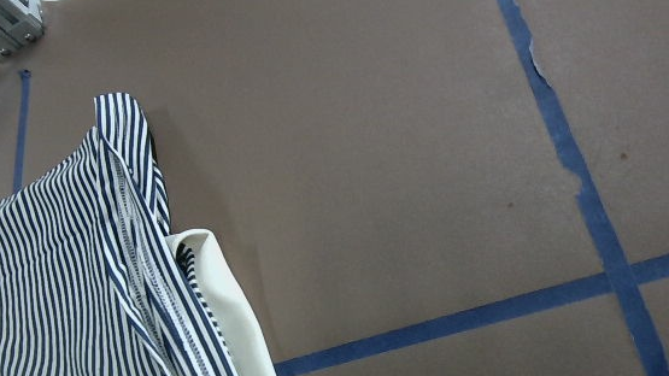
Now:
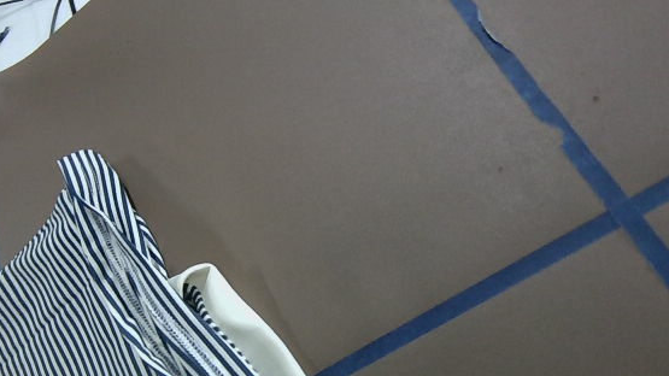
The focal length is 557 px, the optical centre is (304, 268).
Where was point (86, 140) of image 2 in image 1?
[127, 83]
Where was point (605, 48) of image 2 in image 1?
[647, 107]
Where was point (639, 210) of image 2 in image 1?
[636, 279]
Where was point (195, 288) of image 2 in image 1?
[191, 251]
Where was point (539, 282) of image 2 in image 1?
[517, 327]
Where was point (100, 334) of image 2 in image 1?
[94, 273]
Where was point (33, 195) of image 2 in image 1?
[67, 125]
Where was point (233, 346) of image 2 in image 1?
[210, 315]
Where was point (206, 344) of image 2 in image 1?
[185, 306]
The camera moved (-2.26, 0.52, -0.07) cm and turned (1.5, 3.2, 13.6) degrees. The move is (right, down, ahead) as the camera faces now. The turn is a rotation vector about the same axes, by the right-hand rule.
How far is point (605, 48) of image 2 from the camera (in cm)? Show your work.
Same point in image 1: (647, 107)
Lens distortion: small
Without the rotation = (647, 107) rotated by (-1.5, -3.2, -13.6) degrees = (560, 58)
Disparity in x = 560 - 605 = -45 px
Pixels from centre = 560 - 304 = 256 px
Depth = (focal length * move right - pixels from centre * move ahead) / disparity = (557 * (-2.26) - 256 * (-0.07)) / (-45) = (-1258.82 - (-17.92)) / (-45) = -1240.9 / (-45) = 27.6 cm
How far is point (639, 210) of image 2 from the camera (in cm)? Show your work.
Same point in image 1: (636, 279)
Lens distortion: small
Without the rotation = (636, 279) rotated by (-1.5, -3.2, -13.6) degrees = (590, 221)
Disparity in x = 590 - 639 = -49 px
Pixels from centre = 590 - 304 = 286 px
Depth = (focal length * move right - pixels from centre * move ahead) / disparity = (557 * (-2.26) - 286 * (-0.07)) / (-49) = (-1258.82 - (-20.02)) / (-49) = -1238.8 / (-49) = 25.3 cm
